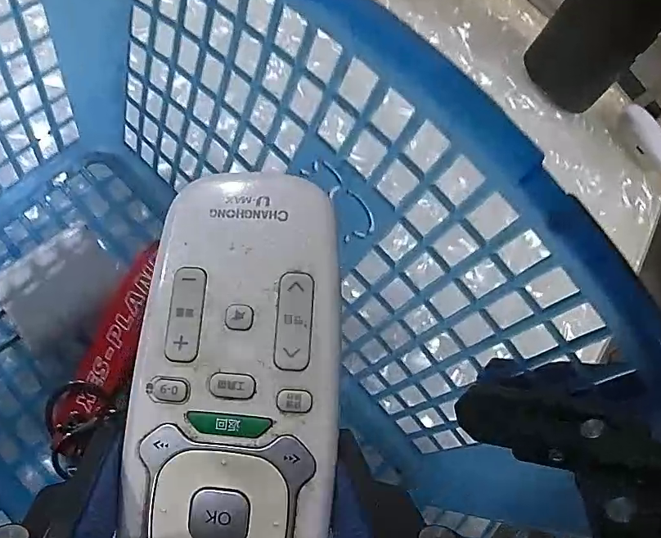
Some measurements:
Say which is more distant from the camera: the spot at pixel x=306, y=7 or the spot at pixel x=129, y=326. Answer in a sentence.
Between the spot at pixel x=306, y=7 and the spot at pixel x=129, y=326, the one lying at greater depth is the spot at pixel x=129, y=326.
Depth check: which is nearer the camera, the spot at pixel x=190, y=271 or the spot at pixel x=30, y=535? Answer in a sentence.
Measured from the camera, the closer of the spot at pixel x=190, y=271 and the spot at pixel x=30, y=535 is the spot at pixel x=30, y=535.
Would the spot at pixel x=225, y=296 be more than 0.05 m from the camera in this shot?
yes
